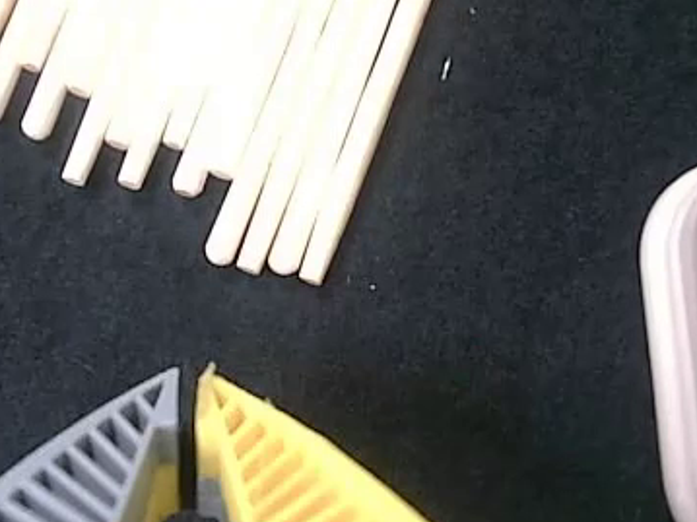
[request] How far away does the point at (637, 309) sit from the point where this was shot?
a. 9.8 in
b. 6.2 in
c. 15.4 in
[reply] b. 6.2 in
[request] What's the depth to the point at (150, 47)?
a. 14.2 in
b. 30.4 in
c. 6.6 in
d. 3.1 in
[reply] c. 6.6 in
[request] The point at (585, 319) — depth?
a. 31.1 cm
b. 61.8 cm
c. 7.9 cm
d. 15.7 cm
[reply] d. 15.7 cm
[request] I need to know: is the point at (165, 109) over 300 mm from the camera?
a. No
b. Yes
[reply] a. No
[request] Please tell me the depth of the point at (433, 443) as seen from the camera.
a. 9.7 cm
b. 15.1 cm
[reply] b. 15.1 cm
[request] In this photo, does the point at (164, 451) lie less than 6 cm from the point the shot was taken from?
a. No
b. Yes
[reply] a. No
